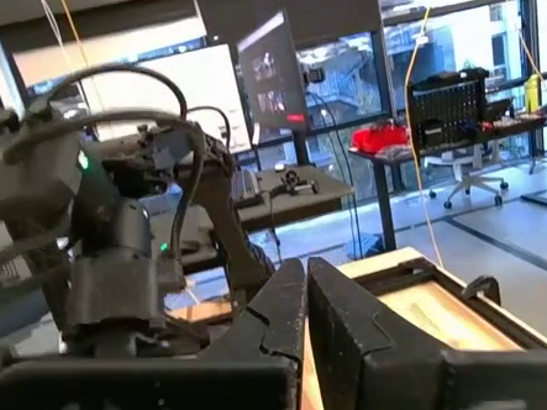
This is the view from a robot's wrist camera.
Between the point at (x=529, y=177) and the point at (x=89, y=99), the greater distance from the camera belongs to the point at (x=529, y=177).
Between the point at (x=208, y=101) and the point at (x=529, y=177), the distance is 10.1 feet.
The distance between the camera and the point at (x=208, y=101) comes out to 11.1 feet.
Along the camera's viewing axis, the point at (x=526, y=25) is 12.8 feet out.
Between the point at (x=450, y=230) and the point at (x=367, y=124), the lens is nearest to the point at (x=450, y=230).
